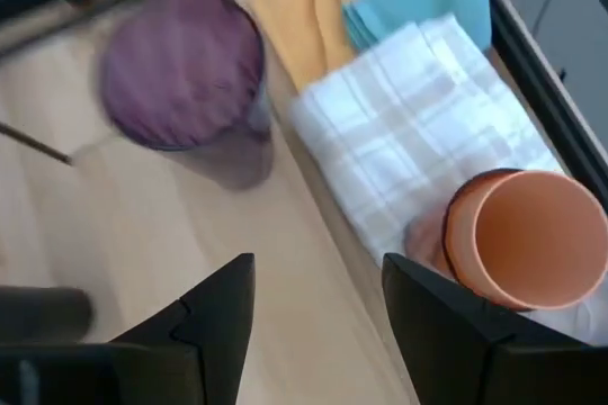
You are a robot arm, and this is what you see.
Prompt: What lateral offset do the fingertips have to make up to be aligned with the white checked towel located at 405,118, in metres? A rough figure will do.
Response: 0.10 metres to the right

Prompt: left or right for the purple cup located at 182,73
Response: left

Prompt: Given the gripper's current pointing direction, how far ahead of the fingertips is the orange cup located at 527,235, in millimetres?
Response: 117 millimetres

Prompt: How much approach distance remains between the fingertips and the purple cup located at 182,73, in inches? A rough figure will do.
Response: 4 inches

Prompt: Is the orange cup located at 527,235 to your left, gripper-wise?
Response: nope

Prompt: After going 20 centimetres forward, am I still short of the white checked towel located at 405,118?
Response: yep

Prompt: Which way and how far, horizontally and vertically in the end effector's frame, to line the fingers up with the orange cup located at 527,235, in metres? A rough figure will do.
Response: 0.14 metres to the right, then 0.05 metres down

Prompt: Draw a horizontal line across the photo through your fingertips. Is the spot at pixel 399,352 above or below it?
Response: below

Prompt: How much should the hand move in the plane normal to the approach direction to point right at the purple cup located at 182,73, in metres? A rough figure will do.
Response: 0.07 metres to the left, then 0.05 metres up

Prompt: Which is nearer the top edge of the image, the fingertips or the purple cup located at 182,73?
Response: the purple cup located at 182,73

